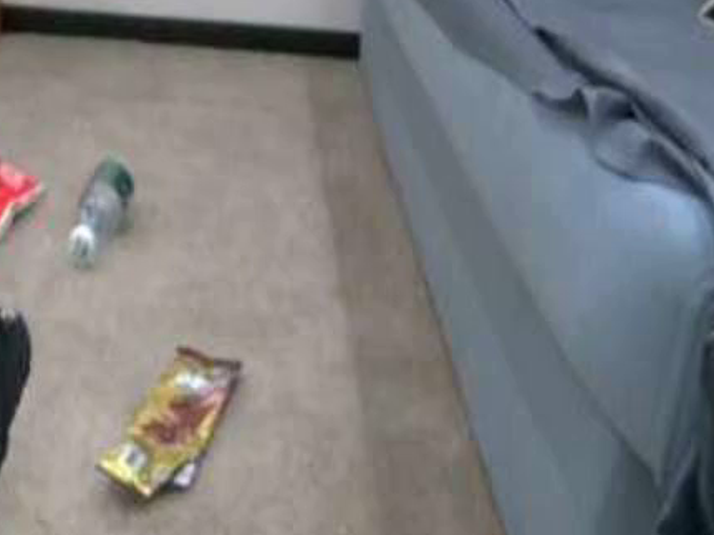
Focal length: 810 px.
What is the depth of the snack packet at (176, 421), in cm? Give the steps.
True size ~ 7.9 cm
Opposite edges: (145, 399), (208, 444)
Apparent size = sqrt((208 - 145)**2 + (444 - 399)**2) = 77 px
Distance = focal length * true size / apparent size = 810 * 7.9 / 77 = 83.1 cm
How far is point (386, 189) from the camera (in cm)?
132.6
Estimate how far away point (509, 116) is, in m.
0.677
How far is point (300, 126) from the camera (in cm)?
151.7
